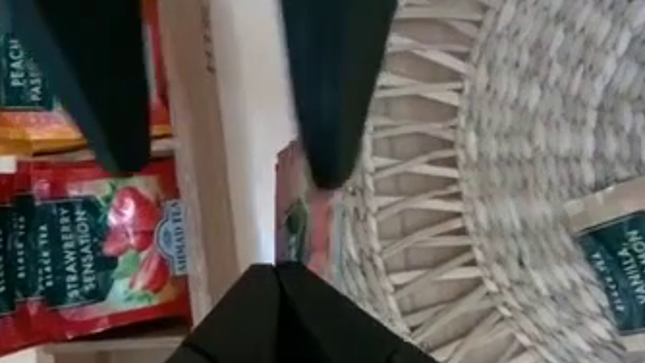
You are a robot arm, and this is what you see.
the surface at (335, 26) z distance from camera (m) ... 0.084
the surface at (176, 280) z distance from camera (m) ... 0.247
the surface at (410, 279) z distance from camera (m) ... 0.264
